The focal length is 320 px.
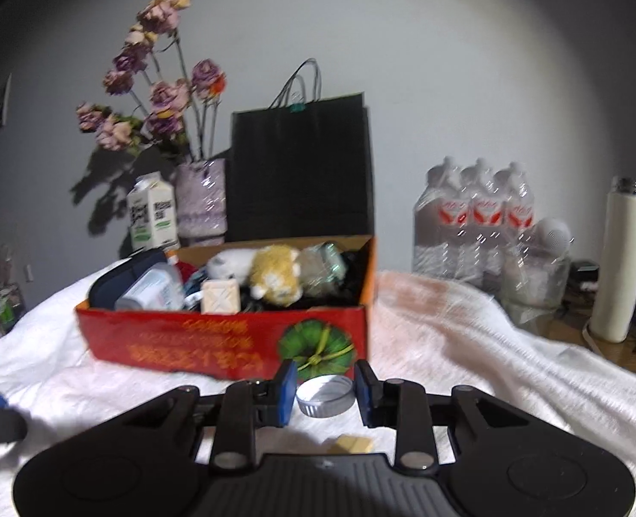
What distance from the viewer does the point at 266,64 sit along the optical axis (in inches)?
22.82

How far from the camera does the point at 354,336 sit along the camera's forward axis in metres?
0.215

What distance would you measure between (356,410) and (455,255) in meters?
0.446

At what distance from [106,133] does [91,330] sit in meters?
0.390

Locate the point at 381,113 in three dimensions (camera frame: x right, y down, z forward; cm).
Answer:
(11.7, -27.5, 54.7)

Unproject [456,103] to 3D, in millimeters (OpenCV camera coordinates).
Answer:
(252, -294, 502)

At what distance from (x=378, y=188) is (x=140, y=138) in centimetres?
47.8

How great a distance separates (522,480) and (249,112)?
59.8cm

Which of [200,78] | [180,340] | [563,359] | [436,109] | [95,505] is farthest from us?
[436,109]

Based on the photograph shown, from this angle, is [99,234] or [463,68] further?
[99,234]

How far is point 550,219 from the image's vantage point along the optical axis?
0.468 m

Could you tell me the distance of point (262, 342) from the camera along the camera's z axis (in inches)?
9.04

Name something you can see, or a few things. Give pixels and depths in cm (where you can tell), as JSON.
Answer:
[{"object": "box", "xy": [222, 343], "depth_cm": 23.8}, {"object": "white flask", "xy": [622, 261]}, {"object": "glass jar", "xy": [534, 279]}, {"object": "small yellow block", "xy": [352, 446], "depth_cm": 16.0}, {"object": "silver ribbed bottle cap", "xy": [324, 397]}]

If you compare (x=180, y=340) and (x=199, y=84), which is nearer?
(x=180, y=340)

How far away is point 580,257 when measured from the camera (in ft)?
1.586

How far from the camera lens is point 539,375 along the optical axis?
166mm

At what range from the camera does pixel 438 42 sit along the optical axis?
0.480 meters

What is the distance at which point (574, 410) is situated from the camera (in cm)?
13.0
